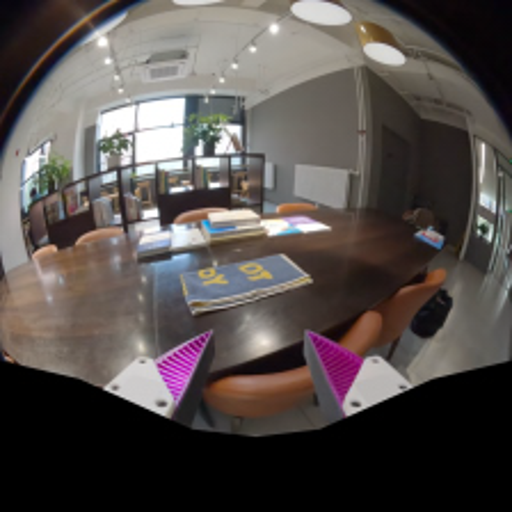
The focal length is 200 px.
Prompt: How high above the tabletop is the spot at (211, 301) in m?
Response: 0.020 m

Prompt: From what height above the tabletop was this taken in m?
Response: 0.336 m

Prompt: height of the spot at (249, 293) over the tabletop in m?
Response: 0.016 m

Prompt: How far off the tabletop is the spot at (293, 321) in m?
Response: 0.000 m

